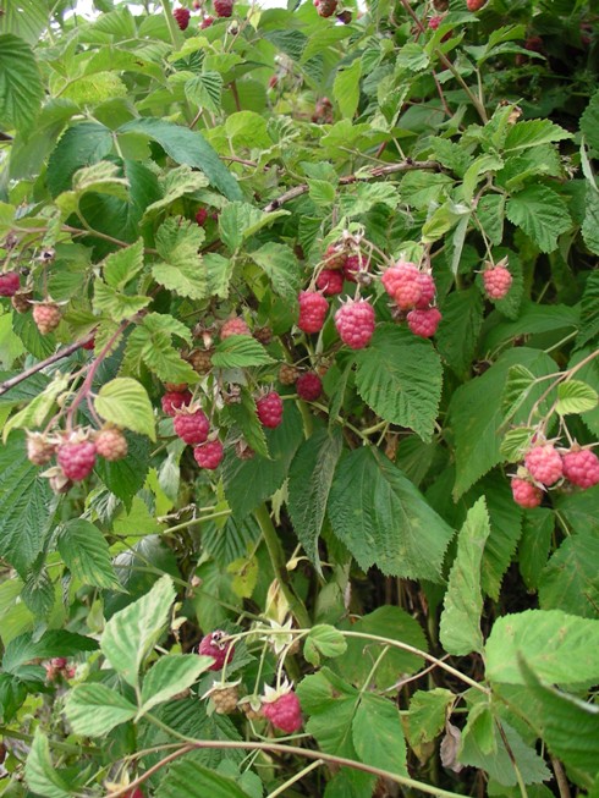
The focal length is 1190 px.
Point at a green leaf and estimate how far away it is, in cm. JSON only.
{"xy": [466, 587], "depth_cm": 45.2}
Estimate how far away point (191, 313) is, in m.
0.523
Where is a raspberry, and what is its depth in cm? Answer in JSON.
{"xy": [355, 323], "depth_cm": 50.1}
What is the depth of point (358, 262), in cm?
51.3
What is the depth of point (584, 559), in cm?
54.7
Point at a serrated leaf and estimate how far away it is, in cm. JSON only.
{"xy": [401, 379], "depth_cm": 54.3}
